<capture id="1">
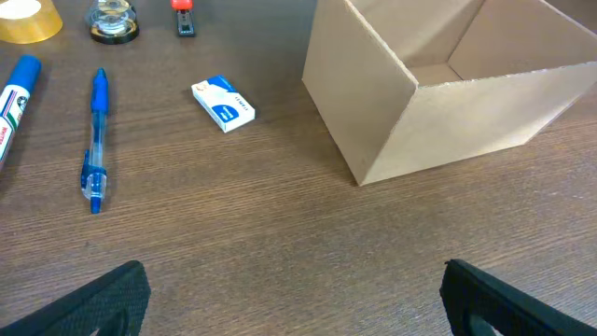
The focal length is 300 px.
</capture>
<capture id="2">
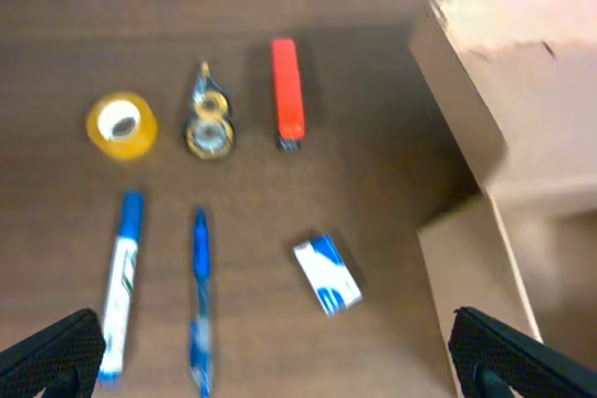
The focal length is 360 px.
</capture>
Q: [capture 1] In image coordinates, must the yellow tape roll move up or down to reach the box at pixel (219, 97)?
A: down
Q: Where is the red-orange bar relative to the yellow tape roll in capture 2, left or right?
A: right
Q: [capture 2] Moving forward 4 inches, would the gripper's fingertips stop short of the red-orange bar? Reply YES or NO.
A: YES
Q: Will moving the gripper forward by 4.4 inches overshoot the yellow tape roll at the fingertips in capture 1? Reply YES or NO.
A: NO
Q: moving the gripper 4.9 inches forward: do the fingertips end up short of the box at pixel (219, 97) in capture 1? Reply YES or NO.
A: YES
